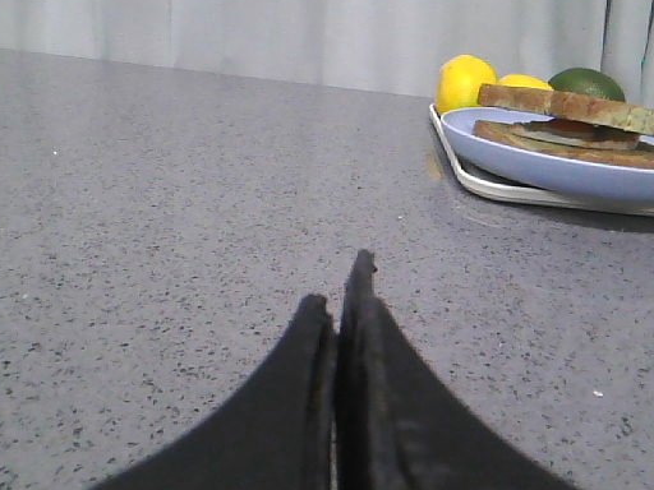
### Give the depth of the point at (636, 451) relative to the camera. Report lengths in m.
0.235

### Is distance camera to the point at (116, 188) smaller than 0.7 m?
yes

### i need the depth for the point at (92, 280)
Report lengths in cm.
30.9

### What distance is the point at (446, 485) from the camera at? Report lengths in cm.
6.4

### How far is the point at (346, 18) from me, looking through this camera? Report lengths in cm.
72.8

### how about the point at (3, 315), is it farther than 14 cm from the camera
yes

